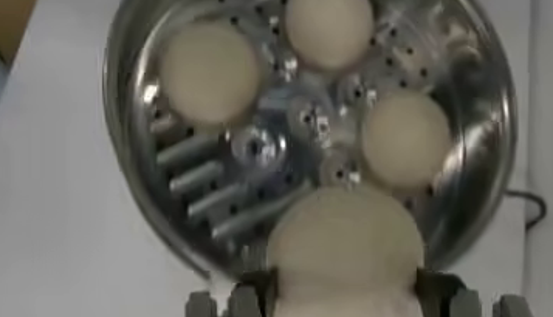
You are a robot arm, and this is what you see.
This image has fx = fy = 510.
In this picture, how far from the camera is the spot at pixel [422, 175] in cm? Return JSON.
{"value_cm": 38.5}

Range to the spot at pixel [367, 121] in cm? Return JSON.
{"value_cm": 40.2}

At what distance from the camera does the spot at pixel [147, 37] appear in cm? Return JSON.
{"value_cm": 39.3}

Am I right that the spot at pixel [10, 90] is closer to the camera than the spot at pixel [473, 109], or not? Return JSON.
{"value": false}

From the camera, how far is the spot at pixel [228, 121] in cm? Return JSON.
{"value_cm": 38.6}

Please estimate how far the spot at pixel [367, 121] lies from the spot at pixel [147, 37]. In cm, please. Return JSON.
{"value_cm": 18.1}

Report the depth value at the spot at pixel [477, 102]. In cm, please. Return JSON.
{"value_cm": 37.9}

